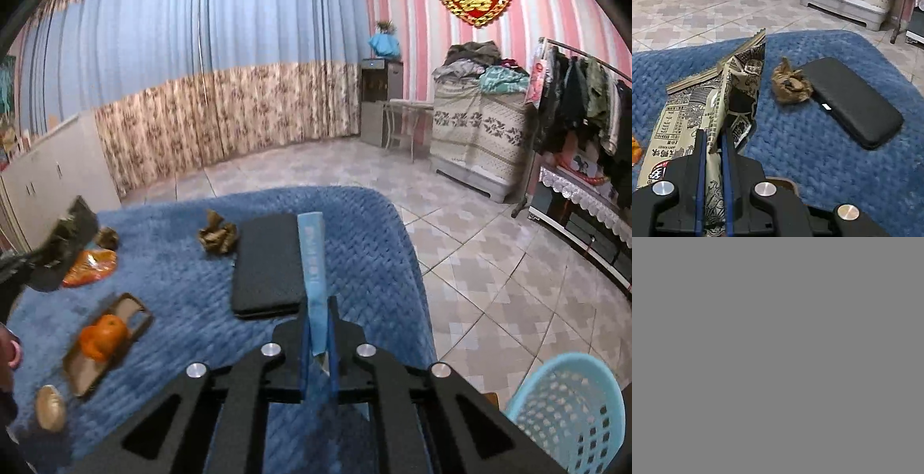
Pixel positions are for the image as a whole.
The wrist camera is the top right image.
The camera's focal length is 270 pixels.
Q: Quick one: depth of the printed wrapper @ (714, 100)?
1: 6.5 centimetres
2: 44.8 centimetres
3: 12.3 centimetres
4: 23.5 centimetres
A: 3
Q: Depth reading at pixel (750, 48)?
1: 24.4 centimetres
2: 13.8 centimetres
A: 2
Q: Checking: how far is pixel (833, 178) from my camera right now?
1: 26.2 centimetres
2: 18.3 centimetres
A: 1
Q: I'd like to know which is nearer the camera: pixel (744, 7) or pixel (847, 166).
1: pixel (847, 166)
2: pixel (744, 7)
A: 1
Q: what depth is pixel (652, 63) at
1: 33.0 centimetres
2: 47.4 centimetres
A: 1
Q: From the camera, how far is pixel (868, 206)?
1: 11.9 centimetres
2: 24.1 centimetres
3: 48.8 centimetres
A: 2
